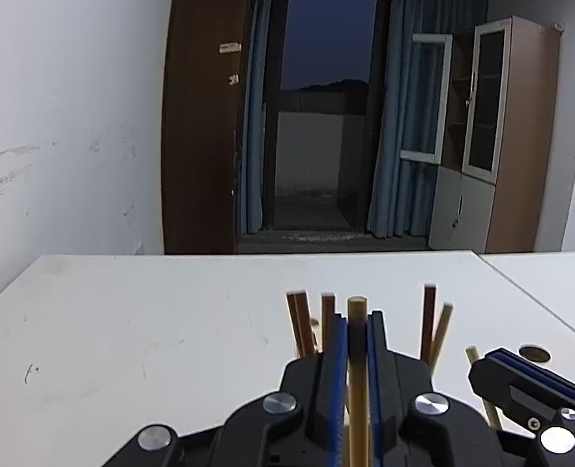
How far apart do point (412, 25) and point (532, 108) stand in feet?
4.57

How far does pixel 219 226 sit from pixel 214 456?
2463mm

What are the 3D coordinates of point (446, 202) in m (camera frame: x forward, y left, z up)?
(2.866, -1.192, 0.234)

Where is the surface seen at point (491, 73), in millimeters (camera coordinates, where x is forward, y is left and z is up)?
(2174, -1259, 1039)

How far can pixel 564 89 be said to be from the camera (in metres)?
1.96

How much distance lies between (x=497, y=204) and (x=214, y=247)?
179.8 centimetres

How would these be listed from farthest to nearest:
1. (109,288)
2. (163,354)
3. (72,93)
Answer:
1. (72,93)
2. (109,288)
3. (163,354)

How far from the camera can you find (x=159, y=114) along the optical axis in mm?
2197

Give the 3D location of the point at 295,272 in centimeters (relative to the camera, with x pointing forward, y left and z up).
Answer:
(90.0, -1.8, -8.7)

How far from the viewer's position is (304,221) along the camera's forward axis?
3.58m

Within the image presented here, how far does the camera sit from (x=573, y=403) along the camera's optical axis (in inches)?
5.14

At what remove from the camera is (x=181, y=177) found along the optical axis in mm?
2376

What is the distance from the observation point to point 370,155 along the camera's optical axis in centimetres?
339.6

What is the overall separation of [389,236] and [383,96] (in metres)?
1.21

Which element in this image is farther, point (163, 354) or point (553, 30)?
point (553, 30)

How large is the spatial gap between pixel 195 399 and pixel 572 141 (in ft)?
7.99

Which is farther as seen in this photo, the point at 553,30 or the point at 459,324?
the point at 553,30

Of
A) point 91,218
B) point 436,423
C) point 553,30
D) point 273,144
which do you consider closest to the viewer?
point 436,423

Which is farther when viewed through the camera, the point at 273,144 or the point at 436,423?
the point at 273,144

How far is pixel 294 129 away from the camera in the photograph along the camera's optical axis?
3.42 metres

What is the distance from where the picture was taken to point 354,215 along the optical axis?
3589 millimetres

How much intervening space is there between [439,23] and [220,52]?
6.419 ft

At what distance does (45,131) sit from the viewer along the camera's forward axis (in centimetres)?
100.2
